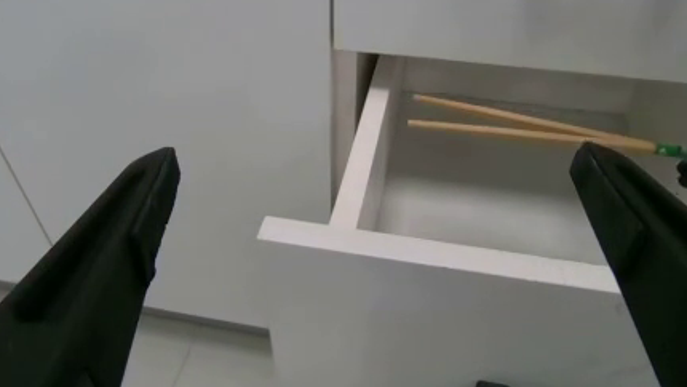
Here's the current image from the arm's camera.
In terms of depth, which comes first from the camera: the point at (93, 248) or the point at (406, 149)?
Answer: point at (93, 248)
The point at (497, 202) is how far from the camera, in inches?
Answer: 21.3
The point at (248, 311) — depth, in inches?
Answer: 26.4
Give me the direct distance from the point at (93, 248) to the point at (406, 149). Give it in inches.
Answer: 20.2
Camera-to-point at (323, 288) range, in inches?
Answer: 11.4
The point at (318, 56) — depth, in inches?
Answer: 16.9
